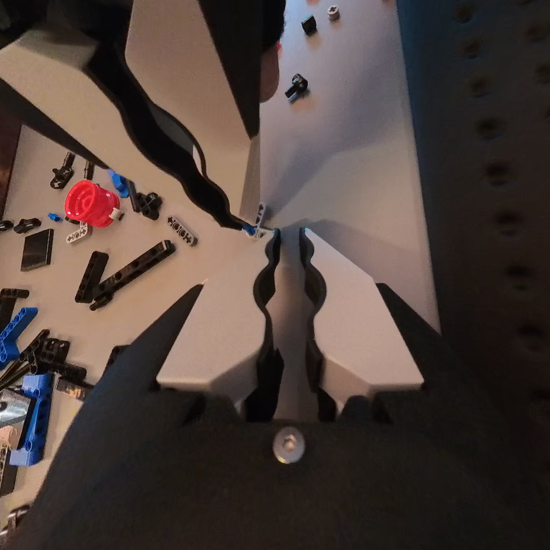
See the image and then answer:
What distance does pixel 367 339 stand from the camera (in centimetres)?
7.4

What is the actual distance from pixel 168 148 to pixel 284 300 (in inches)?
3.61

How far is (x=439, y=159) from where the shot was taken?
116 mm

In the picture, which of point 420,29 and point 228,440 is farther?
point 420,29

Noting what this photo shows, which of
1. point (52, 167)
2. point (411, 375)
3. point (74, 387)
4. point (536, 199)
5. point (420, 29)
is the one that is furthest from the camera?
point (52, 167)

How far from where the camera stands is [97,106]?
0.082 meters

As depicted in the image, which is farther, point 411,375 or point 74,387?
point 74,387

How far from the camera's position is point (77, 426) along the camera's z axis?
0.198 feet

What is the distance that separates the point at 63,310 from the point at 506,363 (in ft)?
0.906

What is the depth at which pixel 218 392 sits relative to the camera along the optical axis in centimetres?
6.7

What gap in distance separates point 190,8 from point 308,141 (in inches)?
4.39

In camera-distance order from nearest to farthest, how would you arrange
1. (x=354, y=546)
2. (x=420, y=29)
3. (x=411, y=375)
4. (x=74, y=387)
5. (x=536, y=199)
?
(x=354, y=546) → (x=411, y=375) → (x=536, y=199) → (x=420, y=29) → (x=74, y=387)

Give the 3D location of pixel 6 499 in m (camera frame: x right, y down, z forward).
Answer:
(-0.183, 0.152, 0.206)

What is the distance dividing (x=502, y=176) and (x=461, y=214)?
0.070ft

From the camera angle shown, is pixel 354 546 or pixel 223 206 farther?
pixel 223 206

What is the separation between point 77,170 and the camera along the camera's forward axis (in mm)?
243

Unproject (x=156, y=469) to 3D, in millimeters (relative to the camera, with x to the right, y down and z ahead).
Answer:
(-20, 33, 50)

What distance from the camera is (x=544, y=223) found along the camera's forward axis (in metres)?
0.093

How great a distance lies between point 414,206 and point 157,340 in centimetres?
13.0

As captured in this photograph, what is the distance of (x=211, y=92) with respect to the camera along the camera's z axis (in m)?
0.076

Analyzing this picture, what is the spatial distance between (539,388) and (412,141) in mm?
123

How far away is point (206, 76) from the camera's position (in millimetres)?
72

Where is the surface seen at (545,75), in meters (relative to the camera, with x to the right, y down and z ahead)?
(0.114, -0.085, 0.099)
